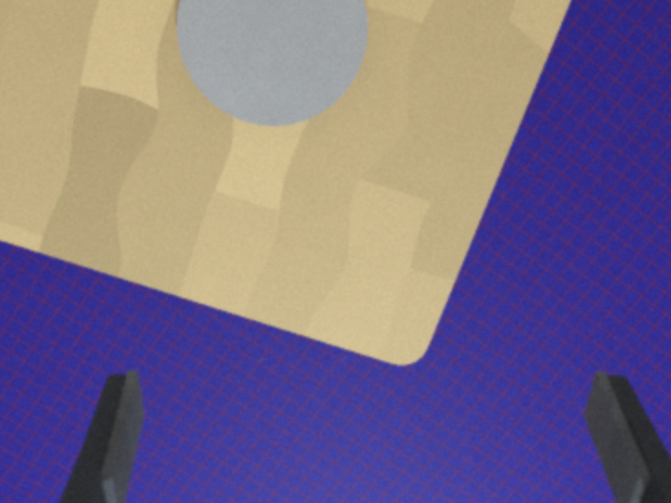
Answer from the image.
Operator: How far is the coaster at [273, 26] from me, looking through this camera? Answer in a sentence.
Robot: That's 380 mm.
Operator: How far back from the lens is the spot at [487, 53]? Tell me briefly.
Robot: Roughly 393 mm.
Operator: Could you estimate how far the spot at [428, 267] is from the camera? Tell me briefly.
Robot: Roughly 420 mm.
Operator: How far from the camera would you say the spot at [31, 167] is? Tell me briefly.
Robot: Maybe 394 mm.
